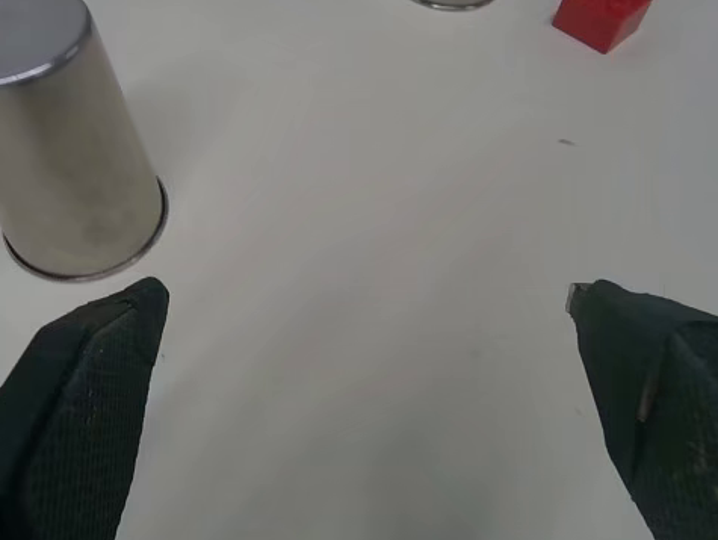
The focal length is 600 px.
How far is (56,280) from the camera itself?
0.669 feet

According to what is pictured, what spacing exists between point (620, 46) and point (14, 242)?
11.05 inches

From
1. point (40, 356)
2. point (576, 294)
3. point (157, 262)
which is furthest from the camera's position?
point (157, 262)

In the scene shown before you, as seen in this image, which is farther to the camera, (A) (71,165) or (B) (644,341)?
(A) (71,165)

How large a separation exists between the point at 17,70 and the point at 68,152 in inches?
1.08

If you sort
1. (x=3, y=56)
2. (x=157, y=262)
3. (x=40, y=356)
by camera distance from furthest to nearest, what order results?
(x=157, y=262)
(x=3, y=56)
(x=40, y=356)

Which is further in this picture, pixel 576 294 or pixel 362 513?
pixel 362 513

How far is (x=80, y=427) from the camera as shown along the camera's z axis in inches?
2.58

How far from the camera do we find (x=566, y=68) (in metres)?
0.280

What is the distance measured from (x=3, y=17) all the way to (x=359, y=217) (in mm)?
131

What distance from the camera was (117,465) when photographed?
7.6cm

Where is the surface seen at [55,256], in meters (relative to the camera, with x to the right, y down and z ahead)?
(-0.103, -0.005, 0.196)

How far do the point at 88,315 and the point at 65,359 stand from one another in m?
0.012

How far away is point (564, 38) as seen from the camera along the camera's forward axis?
0.957 ft

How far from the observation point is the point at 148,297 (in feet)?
0.307

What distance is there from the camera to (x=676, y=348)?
0.239 feet

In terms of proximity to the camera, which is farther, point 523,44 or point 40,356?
point 523,44

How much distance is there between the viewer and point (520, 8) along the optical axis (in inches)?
11.81

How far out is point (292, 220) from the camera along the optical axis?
224 millimetres

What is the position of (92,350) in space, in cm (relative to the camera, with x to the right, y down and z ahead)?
(-3.2, 1.0, 7.0)

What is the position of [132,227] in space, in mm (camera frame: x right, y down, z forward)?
(-80, -15, 207)

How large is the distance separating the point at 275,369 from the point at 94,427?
0.117m

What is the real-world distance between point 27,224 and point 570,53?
247 millimetres
